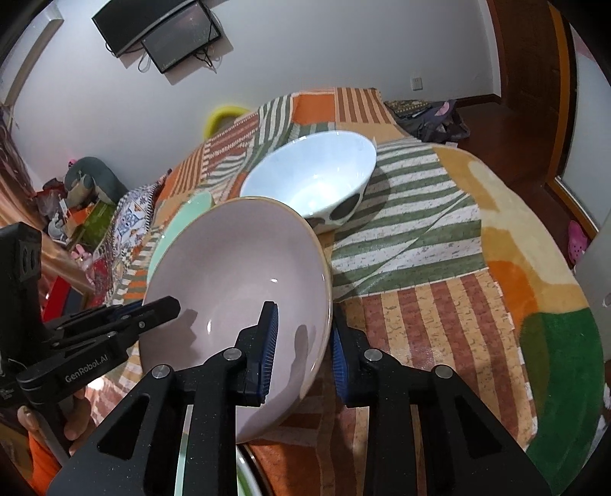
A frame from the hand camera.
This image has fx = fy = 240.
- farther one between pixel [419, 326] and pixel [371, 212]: pixel [371, 212]
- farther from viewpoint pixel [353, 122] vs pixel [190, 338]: pixel [353, 122]
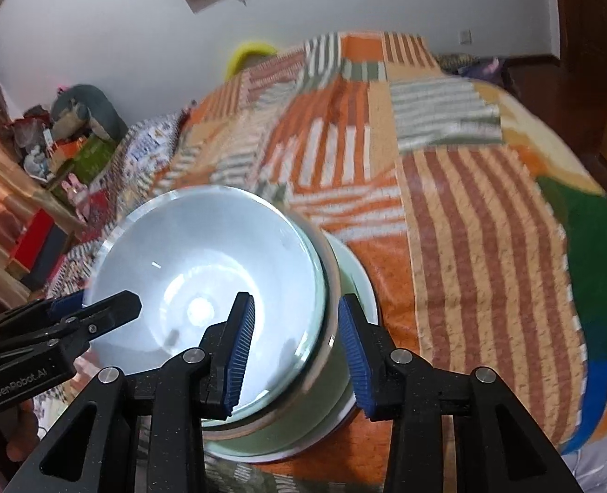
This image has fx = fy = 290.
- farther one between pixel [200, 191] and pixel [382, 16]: pixel [382, 16]
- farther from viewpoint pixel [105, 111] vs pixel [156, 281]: pixel [105, 111]
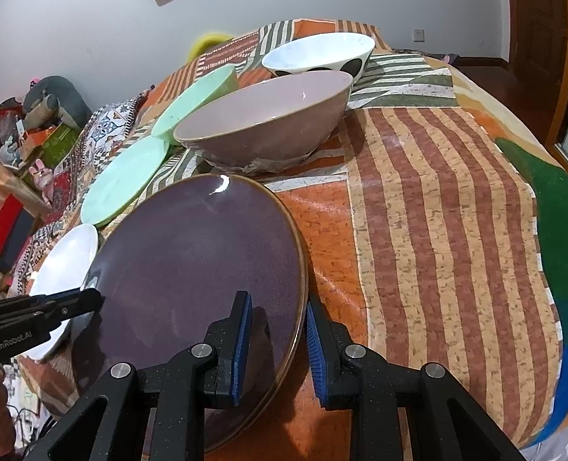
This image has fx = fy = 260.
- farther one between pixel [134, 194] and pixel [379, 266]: pixel [134, 194]
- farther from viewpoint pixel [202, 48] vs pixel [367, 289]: pixel [202, 48]
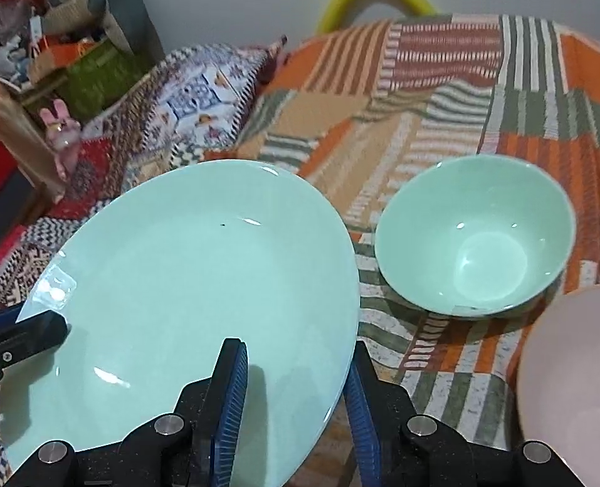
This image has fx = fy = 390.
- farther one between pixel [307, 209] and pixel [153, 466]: pixel [307, 209]
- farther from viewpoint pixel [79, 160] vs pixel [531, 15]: pixel [531, 15]
